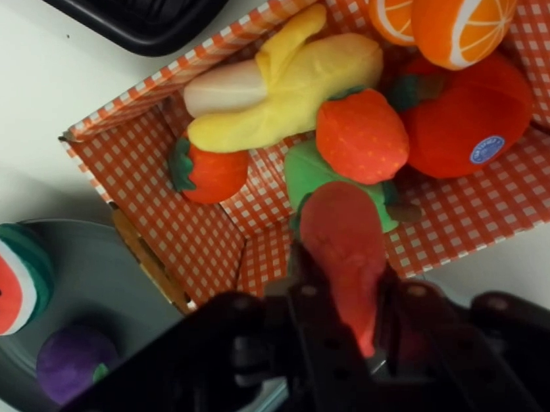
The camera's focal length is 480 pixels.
Is pixel (43, 63) located more distant from the camera compared to the plush banana at (295, 89)?
(1) No (2) Yes
(2) Yes
Is the box at (170, 200) located more distant from the camera compared to the strawberry at (361, 135)?
(1) No (2) Yes
(2) Yes
Is pixel (412, 36) located more distant from the camera compared to pixel (43, 405)?
(1) Yes (2) No
(2) No
How far is pixel (174, 18) from me, looking through this camera?
(1) 639 millimetres (2) 1285 millimetres (3) 317 millimetres
(3) 317 millimetres
What depth would a depth sensor at the camera report for pixel (333, 173)?
(1) 466 millimetres (2) 130 millimetres (3) 199 millimetres (4) 305 millimetres
(4) 305 millimetres
Work out how far the box at (170, 200) is from the plush banana at (295, 89).
(1) 64 millimetres (2) 112 millimetres (3) 194 millimetres
(2) 112 millimetres
Let me know the depth of pixel (108, 52).
(1) 3315 millimetres (2) 724 millimetres (3) 1549 millimetres (4) 338 millimetres
(4) 338 millimetres
How far away from the viewer does pixel (374, 96) sit?
(1) 277 millimetres (2) 2751 millimetres (3) 596 millimetres (4) 1280 millimetres
(1) 277 millimetres
